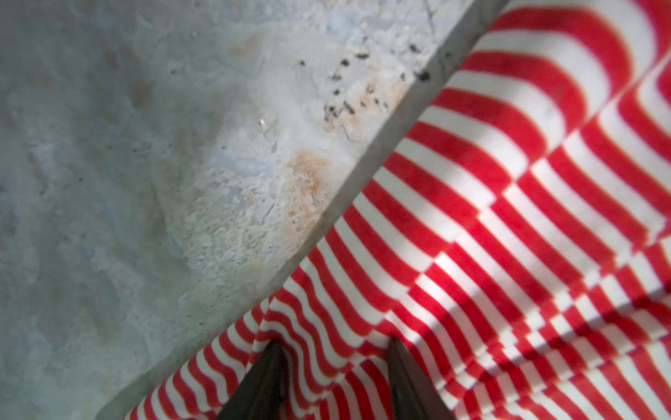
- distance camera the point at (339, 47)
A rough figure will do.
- Approximately 66 millimetres
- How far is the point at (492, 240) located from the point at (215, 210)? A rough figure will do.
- Approximately 90 millimetres
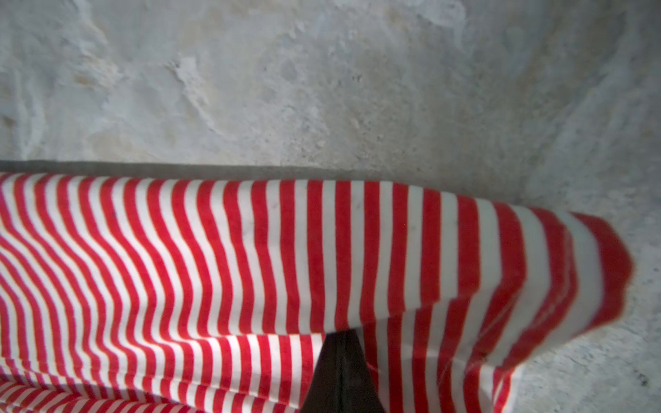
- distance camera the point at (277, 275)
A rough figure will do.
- Approximately 85 millimetres
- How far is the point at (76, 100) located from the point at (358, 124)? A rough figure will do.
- Approximately 100 millimetres
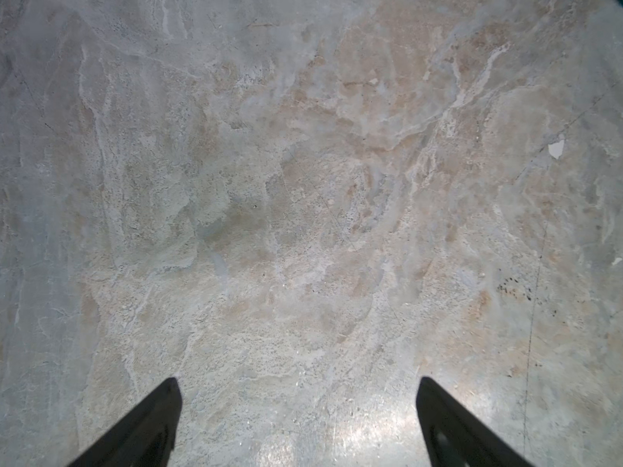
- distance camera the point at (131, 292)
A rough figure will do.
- Approximately 214 millimetres
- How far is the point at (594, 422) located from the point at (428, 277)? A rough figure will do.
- Approximately 183 millimetres
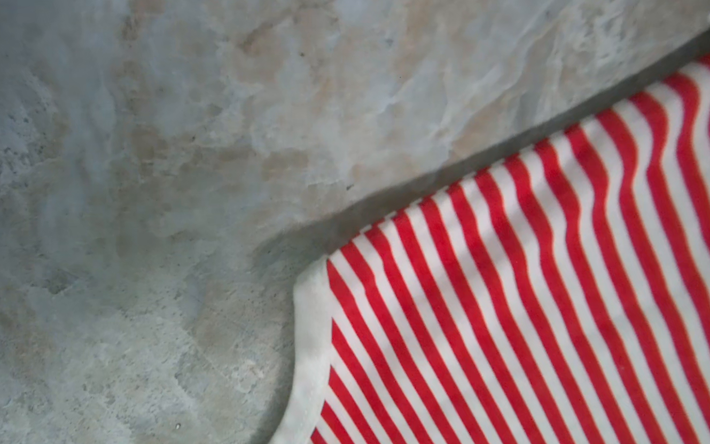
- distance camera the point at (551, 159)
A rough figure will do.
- Approximately 131 millimetres
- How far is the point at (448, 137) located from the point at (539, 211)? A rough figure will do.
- Approximately 39 millimetres
